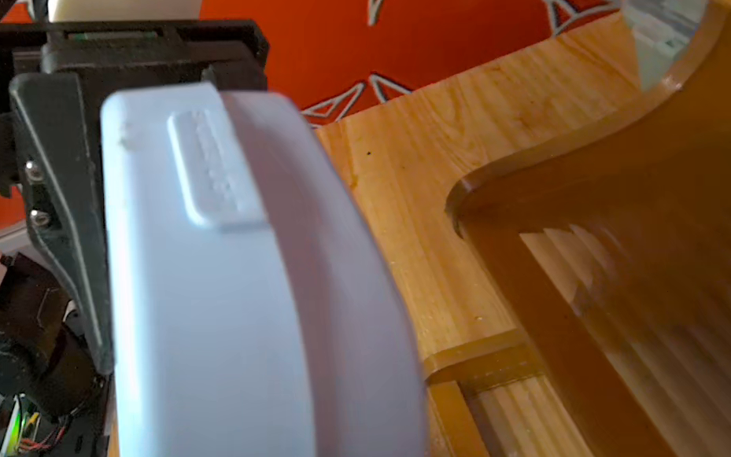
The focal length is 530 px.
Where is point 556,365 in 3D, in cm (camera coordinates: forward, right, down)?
(23.5, 6.7, 4.8)

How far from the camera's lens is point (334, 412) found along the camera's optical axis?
0.07 metres

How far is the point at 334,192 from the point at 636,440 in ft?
0.56

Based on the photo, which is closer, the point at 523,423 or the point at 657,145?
the point at 657,145

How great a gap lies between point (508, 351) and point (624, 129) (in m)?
0.15

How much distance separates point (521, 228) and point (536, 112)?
32.0 cm

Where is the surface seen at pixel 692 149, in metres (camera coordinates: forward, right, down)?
(0.294, 0.139, -0.035)

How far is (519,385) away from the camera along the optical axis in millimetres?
403

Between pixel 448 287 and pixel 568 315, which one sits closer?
pixel 568 315

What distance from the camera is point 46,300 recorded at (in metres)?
0.38

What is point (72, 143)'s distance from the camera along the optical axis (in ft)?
0.40

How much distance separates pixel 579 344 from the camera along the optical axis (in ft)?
0.79

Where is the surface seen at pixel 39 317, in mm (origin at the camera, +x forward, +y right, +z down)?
(376, -259, 69)

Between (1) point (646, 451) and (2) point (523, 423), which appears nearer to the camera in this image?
(1) point (646, 451)

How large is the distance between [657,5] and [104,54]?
0.40 meters

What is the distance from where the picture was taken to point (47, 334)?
0.39m

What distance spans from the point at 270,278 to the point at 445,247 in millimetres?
431

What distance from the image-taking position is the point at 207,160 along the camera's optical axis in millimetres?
80

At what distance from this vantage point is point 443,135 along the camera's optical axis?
59.0 cm

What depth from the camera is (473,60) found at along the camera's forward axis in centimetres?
70.3

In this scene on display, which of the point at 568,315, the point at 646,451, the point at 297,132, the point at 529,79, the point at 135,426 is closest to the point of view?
the point at 135,426

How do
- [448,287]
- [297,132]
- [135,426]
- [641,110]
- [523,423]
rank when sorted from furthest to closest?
[448,287] > [523,423] > [641,110] > [297,132] > [135,426]

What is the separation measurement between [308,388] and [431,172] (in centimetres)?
50.1
